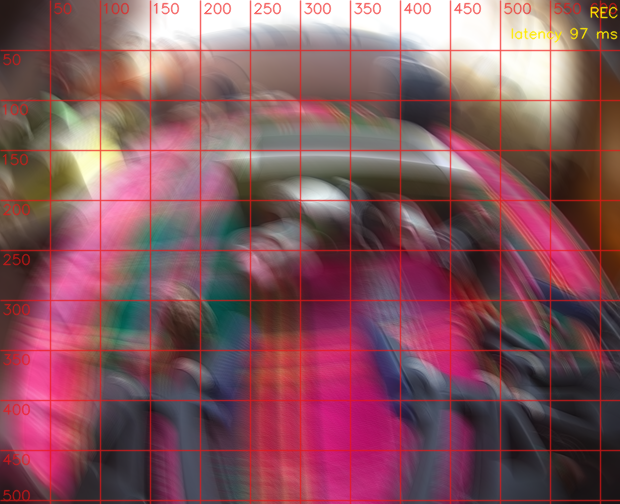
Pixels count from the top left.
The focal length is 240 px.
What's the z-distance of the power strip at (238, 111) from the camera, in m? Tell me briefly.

It's roughly 0.414 m from the lens.

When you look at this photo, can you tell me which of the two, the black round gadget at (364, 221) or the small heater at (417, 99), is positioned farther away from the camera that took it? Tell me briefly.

The small heater is more distant.

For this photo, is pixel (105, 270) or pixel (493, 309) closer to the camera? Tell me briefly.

That's pixel (493, 309).

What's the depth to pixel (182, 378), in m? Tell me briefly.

0.067 m or so.

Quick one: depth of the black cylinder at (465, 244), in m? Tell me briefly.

0.141 m, roughly.

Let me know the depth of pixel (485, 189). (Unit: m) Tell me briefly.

I'd estimate 0.244 m.

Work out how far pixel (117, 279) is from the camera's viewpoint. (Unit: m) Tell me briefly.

I'd estimate 0.145 m.

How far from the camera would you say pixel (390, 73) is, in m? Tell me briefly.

Pixel (390, 73) sits about 0.282 m away.

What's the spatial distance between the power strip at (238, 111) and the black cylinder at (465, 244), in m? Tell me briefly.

Close to 0.487 m.

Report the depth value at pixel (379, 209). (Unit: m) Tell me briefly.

Roughly 0.195 m from the viewpoint.

